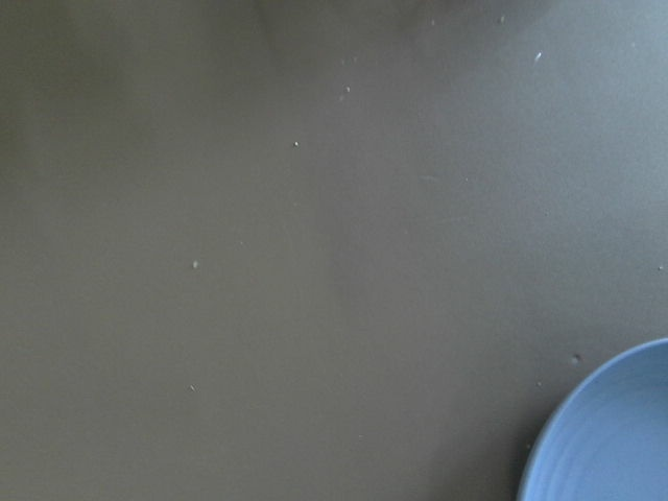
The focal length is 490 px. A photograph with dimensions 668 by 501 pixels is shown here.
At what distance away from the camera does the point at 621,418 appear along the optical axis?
27.3 cm

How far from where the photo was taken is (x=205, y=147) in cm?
27.1

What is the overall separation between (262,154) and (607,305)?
0.723 feet

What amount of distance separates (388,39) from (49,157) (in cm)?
20.7

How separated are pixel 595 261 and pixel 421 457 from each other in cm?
15.5

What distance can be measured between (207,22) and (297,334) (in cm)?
18.9

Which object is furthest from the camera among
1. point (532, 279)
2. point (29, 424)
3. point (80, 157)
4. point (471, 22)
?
point (471, 22)

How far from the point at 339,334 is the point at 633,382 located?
168mm

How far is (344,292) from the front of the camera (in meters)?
0.266

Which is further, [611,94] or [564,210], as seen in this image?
[611,94]

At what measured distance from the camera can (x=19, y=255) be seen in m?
0.246

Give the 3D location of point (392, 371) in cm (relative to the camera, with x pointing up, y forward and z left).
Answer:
(-6.3, 26.2, -3.1)

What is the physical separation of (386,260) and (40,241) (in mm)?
182

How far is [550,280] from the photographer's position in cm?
28.4

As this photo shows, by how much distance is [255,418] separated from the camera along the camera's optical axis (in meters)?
0.247

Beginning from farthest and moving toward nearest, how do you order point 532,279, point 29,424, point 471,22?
1. point 471,22
2. point 532,279
3. point 29,424

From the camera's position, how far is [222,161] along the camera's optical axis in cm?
27.0

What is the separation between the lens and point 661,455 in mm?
273

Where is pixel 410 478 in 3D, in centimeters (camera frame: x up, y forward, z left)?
(-11.7, 25.2, -4.0)

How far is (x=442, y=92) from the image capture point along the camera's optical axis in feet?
0.978

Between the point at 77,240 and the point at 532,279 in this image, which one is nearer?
the point at 77,240

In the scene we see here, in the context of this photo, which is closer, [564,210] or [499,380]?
[499,380]

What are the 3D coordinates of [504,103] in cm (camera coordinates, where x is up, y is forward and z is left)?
(9.3, 30.3, -10.6)
